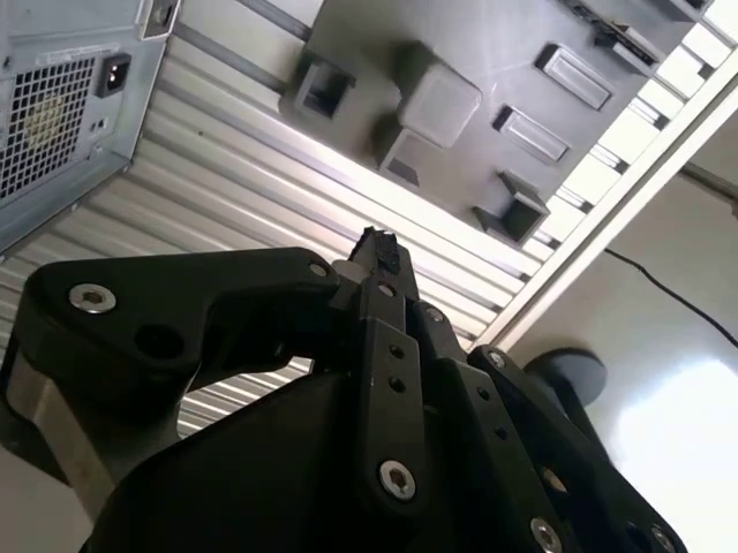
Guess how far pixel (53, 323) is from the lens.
roughly 6.4cm
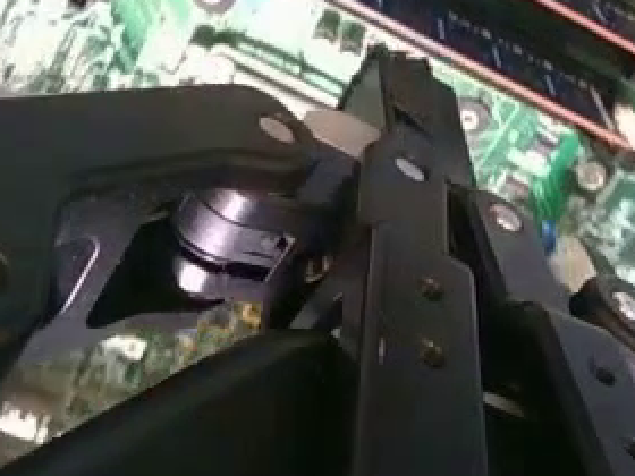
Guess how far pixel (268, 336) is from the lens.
roughly 9.0cm
